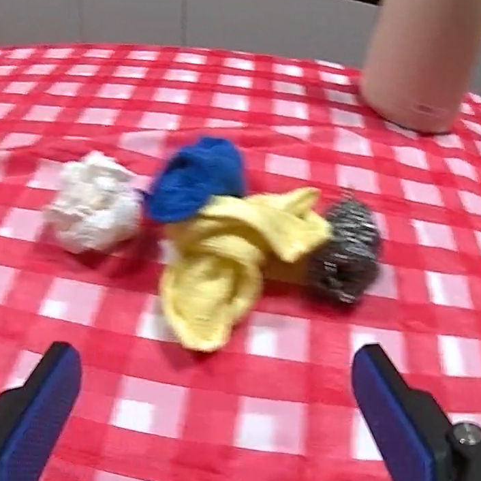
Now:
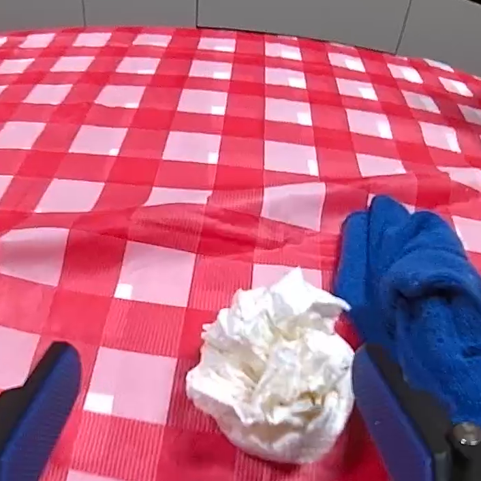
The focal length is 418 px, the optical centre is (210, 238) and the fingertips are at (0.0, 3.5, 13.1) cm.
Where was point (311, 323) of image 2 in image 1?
[99, 173]
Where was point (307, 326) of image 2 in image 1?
[97, 174]
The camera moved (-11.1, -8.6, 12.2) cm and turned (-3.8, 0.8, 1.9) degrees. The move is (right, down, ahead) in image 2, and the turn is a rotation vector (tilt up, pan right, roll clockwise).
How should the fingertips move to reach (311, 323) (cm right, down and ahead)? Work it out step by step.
Match in image 1: (99, 173)
Lens distortion: small
With the camera's turn undone = (99, 173) rotated by (3.8, -0.8, -1.9) degrees = (89, 148)
Parallax in x = 89 − 311 = -222 px
Pixels from centre = 89 − 210 = -121 px
Depth = (focal length × move right − pixels from centre × move ahead) / parallax = (418 × (-11.1) − (-121) × 12.2) / (-222) = (-4639.8 − (-1476.2)) / (-222) = -3163.6 / (-222) = 14.3 cm
Right of the camera = (x − centre x) × depth / focal length = (311 − 210) × 14.3 / 418 = 3.5 cm
Down from the camera = (y − centre y) × depth / focal length = (323 − 238) × 14.3 / 418 = 2.9 cm
Offset = (right, down, depth) − fingertips = (3.5, 2.9, 14.3) − (0.0, 3.5, 13.1) = (3.5, -0.6, 1.2) cm
Would closing now pinch that exact spot? maybe
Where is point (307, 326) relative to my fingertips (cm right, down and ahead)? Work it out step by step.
Match in image 1: (97, 174)
Lens distortion: small
With the camera's turn undone = (97, 174) rotated by (3.8, -0.8, -1.9) degrees = (87, 149)
Parallax in x = 87 − 307 = -220 px
Pixels from centre = 87 − 210 = -123 px
Depth = (focal length × move right − pixels from centre × move ahead) / parallax = (418 × (-11.1) − (-123) × 12.2) / (-220) = (-4639.8 − (-1500.6)) / (-220) = -3139.2 / (-220) = 14.3 cm
Right of the camera = (x − centre x) × depth / focal length = (307 − 210) × 14.3 / 418 = 3.3 cm
Down from the camera = (y − centre y) × depth / focal length = (326 − 238) × 14.3 / 418 = 3.0 cm
Offset = (right, down, depth) − fingertips = (3.3, 3.0, 14.3) − (0.0, 3.5, 13.1) = (3.3, -0.5, 1.2) cm
Would closing now pinch that exact spot? maybe
